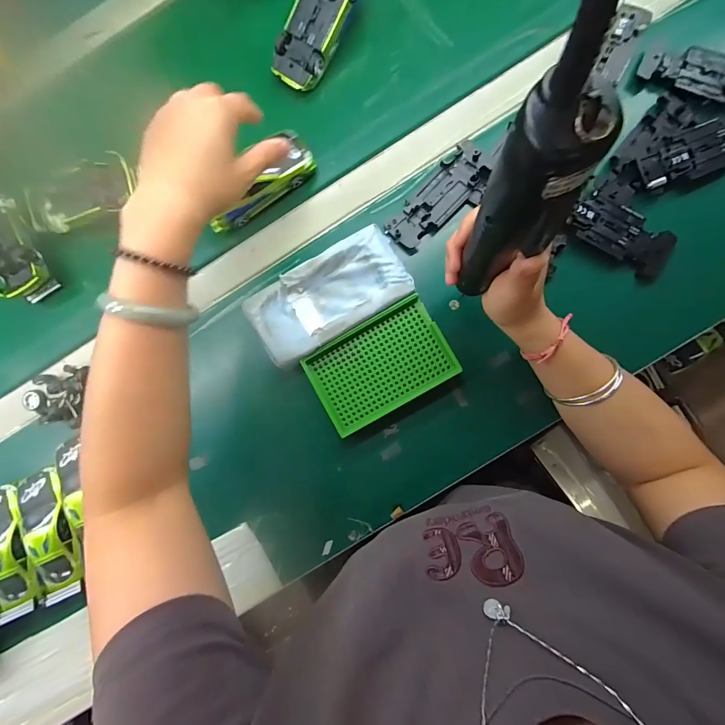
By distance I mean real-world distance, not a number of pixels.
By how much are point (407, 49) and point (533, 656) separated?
550mm

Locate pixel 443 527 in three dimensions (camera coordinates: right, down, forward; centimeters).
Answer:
(6.1, 12.5, 26.3)

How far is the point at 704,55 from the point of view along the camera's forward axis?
34.9cm

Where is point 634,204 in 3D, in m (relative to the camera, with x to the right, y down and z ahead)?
(0.278, -0.162, 0.355)

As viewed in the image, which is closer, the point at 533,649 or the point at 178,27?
the point at 533,649

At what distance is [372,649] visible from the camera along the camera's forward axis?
0.644 feet

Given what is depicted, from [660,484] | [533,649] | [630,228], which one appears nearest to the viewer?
[533,649]

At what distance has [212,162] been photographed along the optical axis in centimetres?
24.5

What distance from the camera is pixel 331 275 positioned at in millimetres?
362

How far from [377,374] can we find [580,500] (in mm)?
461

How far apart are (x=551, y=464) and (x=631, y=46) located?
1.792ft

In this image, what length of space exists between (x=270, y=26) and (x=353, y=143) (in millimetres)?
172

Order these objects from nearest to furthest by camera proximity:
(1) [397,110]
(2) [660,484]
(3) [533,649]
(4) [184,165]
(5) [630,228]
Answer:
(3) [533,649], (4) [184,165], (2) [660,484], (5) [630,228], (1) [397,110]

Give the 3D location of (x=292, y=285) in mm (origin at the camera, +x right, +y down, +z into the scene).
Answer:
(-70, -77, 350)

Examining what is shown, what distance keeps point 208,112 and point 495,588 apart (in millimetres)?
377

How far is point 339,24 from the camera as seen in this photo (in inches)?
14.46

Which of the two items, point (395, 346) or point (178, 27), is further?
point (178, 27)

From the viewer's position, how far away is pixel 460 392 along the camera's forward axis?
1.194 ft

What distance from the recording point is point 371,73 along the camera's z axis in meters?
0.39

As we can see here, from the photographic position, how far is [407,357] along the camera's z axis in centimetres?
35.7

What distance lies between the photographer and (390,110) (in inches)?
15.22

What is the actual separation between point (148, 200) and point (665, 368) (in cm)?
69.0

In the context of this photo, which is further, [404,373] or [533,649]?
[404,373]
